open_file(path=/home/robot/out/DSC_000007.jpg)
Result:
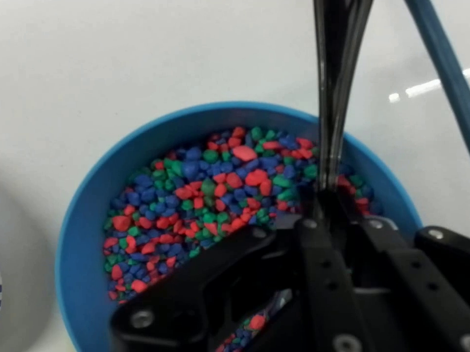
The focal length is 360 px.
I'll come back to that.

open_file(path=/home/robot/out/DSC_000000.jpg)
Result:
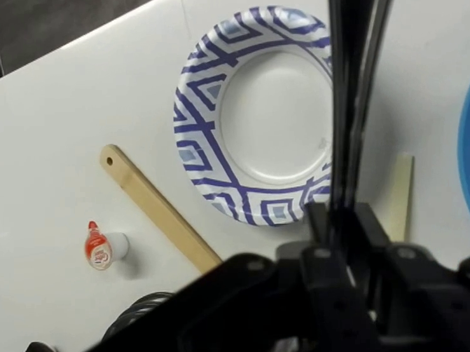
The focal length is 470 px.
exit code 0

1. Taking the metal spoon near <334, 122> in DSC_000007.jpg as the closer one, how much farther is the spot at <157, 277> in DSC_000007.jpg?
Around 0.053 m deeper.
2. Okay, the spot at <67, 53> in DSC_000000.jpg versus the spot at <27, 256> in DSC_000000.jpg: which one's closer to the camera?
the spot at <67, 53> in DSC_000000.jpg
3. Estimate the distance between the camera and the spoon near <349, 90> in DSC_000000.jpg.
That's 0.132 m.
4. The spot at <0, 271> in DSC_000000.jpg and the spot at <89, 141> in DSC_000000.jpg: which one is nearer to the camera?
The closer one is the spot at <89, 141> in DSC_000000.jpg.
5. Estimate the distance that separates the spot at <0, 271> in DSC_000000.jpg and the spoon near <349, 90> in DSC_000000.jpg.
That's roughly 0.566 m.
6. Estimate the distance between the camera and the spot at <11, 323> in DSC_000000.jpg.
Depth: 0.580 m.
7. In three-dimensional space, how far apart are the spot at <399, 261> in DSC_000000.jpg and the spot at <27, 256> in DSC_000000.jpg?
Roughly 0.514 m in a straight line.
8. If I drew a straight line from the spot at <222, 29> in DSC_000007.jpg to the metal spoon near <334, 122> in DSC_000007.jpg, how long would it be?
Just about 0.098 m.
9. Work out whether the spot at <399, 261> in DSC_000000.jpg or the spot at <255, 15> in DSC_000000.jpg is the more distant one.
I'd go with the spot at <255, 15> in DSC_000000.jpg.
